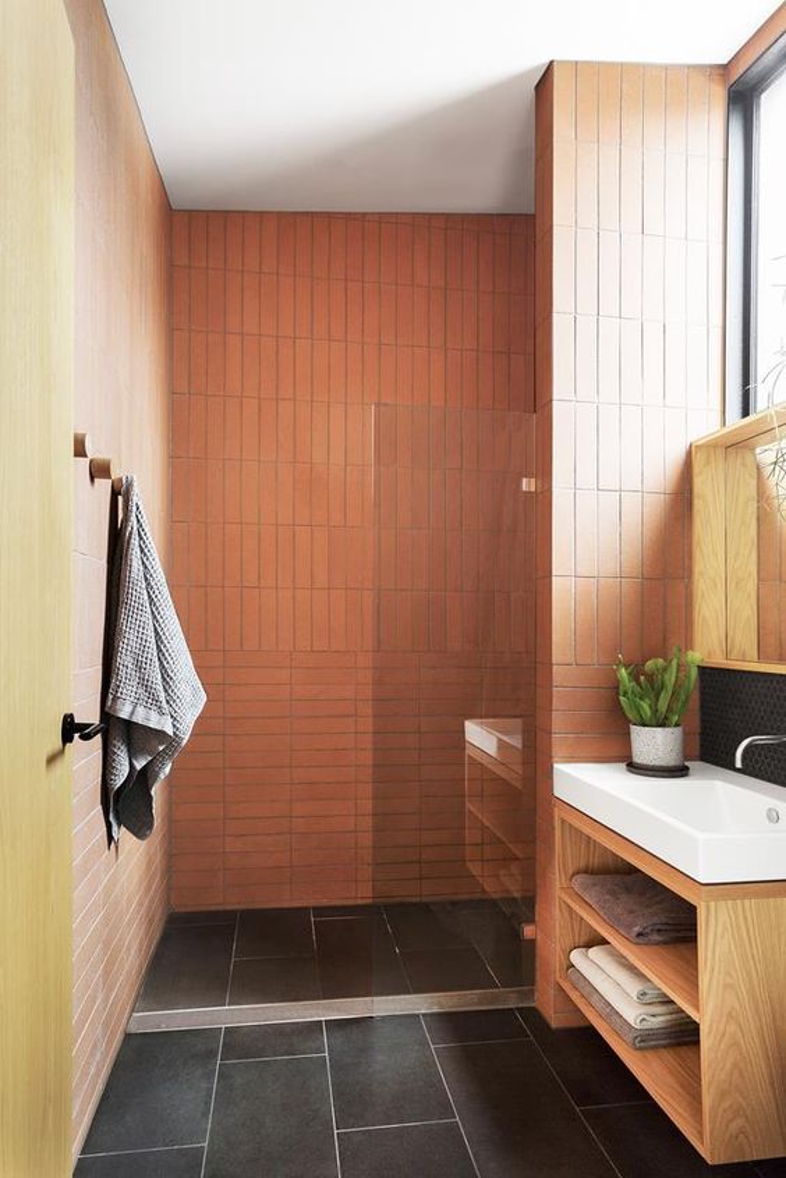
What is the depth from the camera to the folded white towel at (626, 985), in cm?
198.9
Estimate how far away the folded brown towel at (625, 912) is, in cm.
208.0
